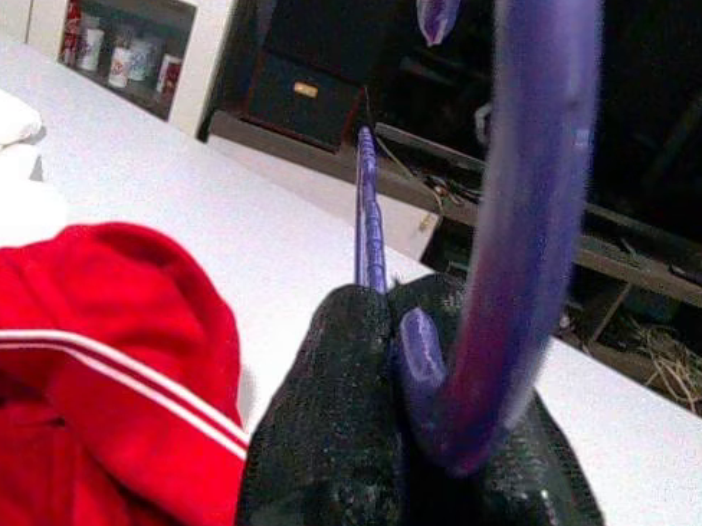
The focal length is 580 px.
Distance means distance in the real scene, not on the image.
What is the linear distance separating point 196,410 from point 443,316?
0.155 metres

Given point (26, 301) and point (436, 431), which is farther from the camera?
point (26, 301)

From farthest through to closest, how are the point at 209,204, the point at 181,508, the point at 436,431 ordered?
1. the point at 209,204
2. the point at 181,508
3. the point at 436,431

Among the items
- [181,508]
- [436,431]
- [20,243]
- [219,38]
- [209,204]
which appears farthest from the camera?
[219,38]

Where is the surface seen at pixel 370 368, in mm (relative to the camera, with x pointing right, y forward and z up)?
(2, 66, -12)

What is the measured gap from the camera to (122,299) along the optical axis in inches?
9.41

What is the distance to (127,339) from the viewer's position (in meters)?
0.233

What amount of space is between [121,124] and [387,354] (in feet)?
2.192

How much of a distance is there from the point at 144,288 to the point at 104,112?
0.500m

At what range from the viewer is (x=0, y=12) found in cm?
113.2

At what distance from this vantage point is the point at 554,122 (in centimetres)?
6.2

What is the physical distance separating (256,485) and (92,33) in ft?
4.618

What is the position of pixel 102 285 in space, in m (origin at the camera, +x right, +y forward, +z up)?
(-0.103, 0.237, -0.009)

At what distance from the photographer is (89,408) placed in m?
0.203

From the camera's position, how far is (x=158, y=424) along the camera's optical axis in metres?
0.203

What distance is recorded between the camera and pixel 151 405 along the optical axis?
0.204 metres

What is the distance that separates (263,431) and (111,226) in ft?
0.695

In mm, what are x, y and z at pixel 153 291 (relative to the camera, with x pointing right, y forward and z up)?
(-87, 254, -12)

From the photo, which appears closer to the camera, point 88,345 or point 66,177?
point 88,345

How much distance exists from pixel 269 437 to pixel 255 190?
58.4 cm

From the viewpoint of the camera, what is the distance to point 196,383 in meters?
0.250

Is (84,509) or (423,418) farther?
(84,509)

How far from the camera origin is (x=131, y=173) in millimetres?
544
